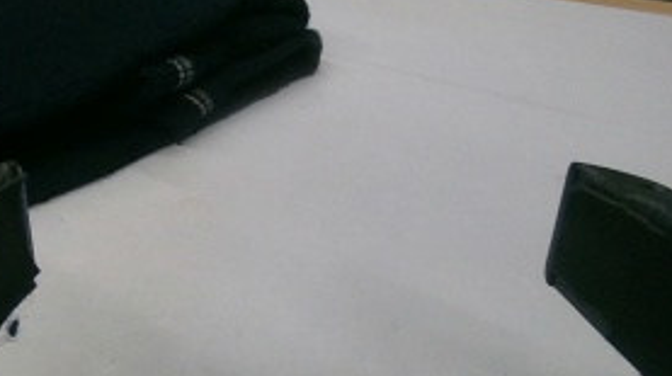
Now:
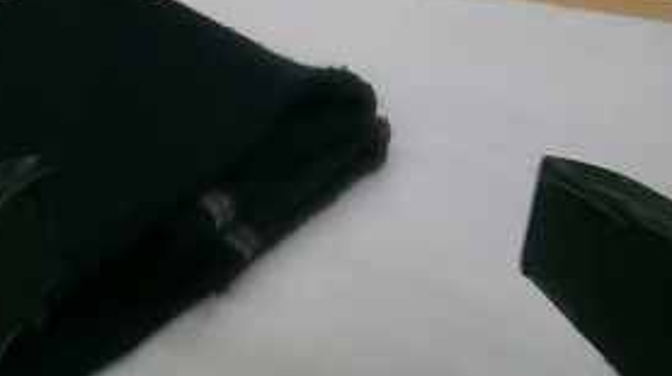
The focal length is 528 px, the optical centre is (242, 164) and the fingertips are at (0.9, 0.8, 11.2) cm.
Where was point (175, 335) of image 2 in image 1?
[148, 167]
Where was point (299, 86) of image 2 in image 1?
out of view
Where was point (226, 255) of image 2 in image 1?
[187, 107]
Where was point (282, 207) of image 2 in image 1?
[234, 78]
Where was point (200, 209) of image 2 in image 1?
[168, 64]
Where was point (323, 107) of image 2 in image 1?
[267, 13]
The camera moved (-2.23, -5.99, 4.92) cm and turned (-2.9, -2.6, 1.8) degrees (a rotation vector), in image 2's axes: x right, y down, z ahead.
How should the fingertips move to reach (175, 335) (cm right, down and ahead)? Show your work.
In image 1: (148, 167)
Lens distortion: small
Without the rotation = (148, 167) rotated by (2.9, 2.6, -1.8) degrees = (172, 143)
Parallax in y = 143 − 335 = -192 px
Pixels from centre = 143 − 164 = -21 px
Depth = (focal length × move down − pixels from centre × move ahead) ÷ parallax = (528 × (-5.99) − (-21) × 4.92) ÷ (-192) = (-3162.72 − (-103.32)) ÷ (-192) = -3059.4 ÷ (-192) = 15.9 cm
Right of the camera = (x − centre x) × depth ÷ focal length = (175 − 242) × 15.9 ÷ 528 = -2.0 cm
Down from the camera = (y − centre y) × depth ÷ focal length = (335 − 164) × 15.9 ÷ 528 = 5.1 cm
Offset = (right, down, depth) − fingertips = (-2.0, 5.1, 15.9) − (0.9, 0.8, 11.2) = (-2.9, 4.3, 4.7) cm
Would the fingertips close on that exact spot? no
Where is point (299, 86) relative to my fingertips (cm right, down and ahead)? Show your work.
In image 1: out of view, so can't triangulate
Estimated depth ≈ 19.2 cm
Right of the camera = (x − centre x) × depth ÷ focal length = (299 − 242) × 19.2 ÷ 528 = 2.1 cm
Down from the camera = (y − centre y) × depth ÷ focal length = (86 − 164) × 19.2 ÷ 528 = -2.8 cm
Offset = (right, down, depth) − fingertips = (2.1, -2.8, 19.2) − (0.9, 0.8, 11.2) = (1.2, -3.6, 8.0) cm
Would the fingertips close on that exact spot? no
